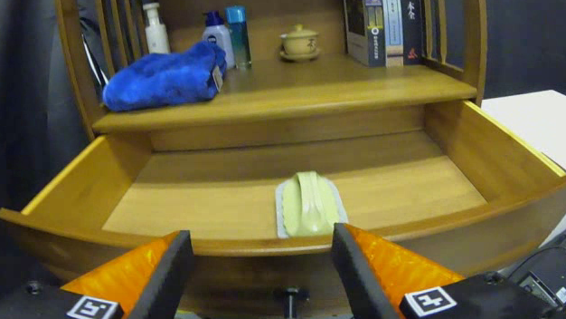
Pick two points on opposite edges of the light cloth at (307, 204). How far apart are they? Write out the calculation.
Physical size: about 7.9 cm
Opposite edges: (275, 206), (342, 202)
Apparent size = sqrt((342 - 275)^2 + (206 - 202)^2) = 67 px
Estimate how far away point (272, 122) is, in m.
0.487
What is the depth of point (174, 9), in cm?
65.0
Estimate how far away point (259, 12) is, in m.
0.651
